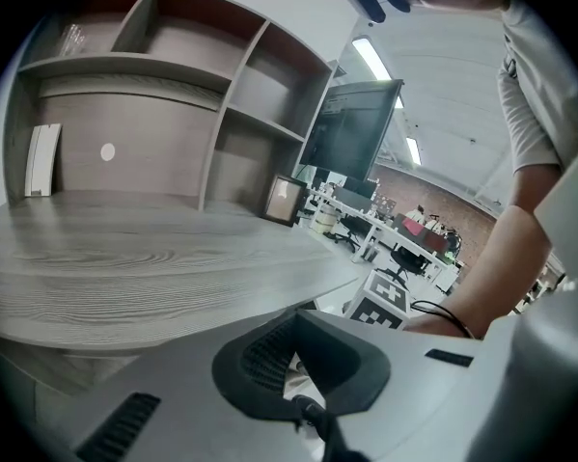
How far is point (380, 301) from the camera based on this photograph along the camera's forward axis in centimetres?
12.7

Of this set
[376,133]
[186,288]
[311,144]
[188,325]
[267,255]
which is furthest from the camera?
[311,144]

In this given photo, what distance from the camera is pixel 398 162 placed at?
147.47 inches

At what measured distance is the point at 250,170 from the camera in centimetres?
50.6

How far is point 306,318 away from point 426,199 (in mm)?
5115

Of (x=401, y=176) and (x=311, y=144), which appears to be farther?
(x=401, y=176)

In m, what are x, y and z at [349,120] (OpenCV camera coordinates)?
(0.384, -0.718, 0.764)

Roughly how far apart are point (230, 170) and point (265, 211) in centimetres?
19.7

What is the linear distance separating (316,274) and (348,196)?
2433 mm

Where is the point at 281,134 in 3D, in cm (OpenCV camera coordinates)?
(-2.6, -30.7, 41.5)

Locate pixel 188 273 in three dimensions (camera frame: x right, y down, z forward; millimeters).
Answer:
(-138, 58, 174)

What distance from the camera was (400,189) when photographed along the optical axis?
3.781m

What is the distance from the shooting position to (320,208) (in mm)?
2988

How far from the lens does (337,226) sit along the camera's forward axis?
336.7 cm

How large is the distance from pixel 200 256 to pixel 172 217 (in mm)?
156

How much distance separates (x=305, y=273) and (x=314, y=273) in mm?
22

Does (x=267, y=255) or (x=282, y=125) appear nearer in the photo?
(x=267, y=255)

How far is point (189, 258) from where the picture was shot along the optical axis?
19.8 cm

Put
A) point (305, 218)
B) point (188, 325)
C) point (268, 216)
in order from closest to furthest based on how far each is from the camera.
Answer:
point (188, 325) < point (268, 216) < point (305, 218)

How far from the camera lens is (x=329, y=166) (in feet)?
2.971

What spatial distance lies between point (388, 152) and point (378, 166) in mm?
790

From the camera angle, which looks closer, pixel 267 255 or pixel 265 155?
pixel 267 255

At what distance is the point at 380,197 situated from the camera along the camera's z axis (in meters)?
2.068
